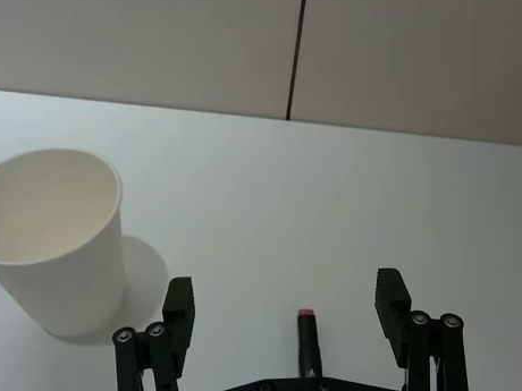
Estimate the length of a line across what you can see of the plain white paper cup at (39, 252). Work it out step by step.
Actual size: about 11.7 cm
Edge pixels: (35, 152), (42, 327)
Size in pixels = sqrt((42 - 35)^2 + (327 - 152)^2) = 175 px
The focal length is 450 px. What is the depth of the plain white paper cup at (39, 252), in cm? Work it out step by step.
Distance = focal length * actual size / size in pixels = 450 * 11.7 / 175 = 30.1 cm
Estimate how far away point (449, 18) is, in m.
0.417
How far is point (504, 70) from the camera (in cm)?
45.1
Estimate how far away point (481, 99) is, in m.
0.477
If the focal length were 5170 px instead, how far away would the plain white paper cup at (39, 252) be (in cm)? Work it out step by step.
Distance = focal length * actual size / size in pixels = 5170 * 11.7 / 175 = 345.7 cm
